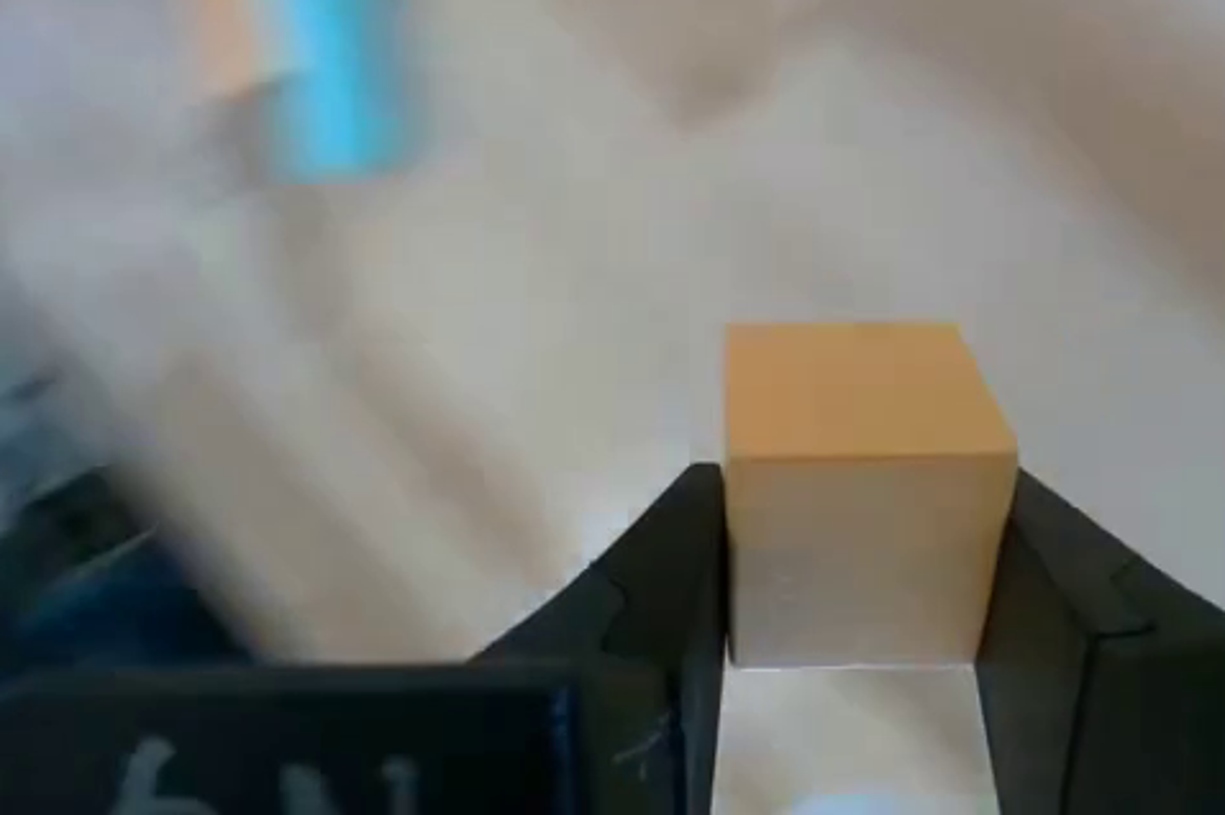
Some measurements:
Looking at this picture, how long is the block located at (870,439)?
Answer: Around 4.1 centimeters, longest side.
Wider than 1 centimeter? I mean the block located at (870,439).
Answer: Yes.
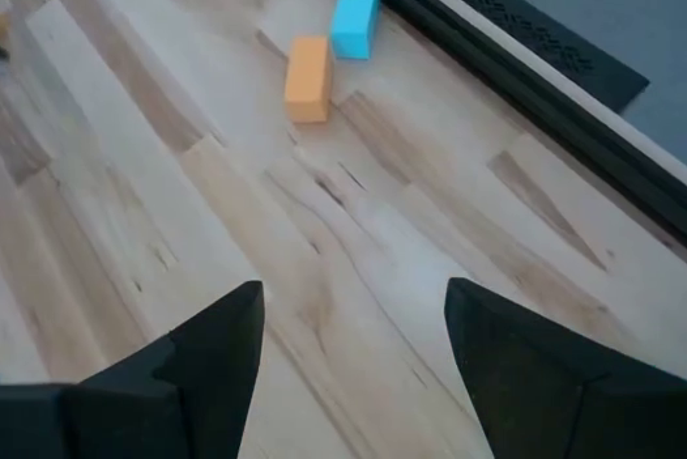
Looking at this picture, how long is the orange block located at (308,64)?
Answer: Around 6.8 centimeters, longest side.
Wider than 1 centimeter? I mean the orange block located at (308,64).
Answer: Yes.
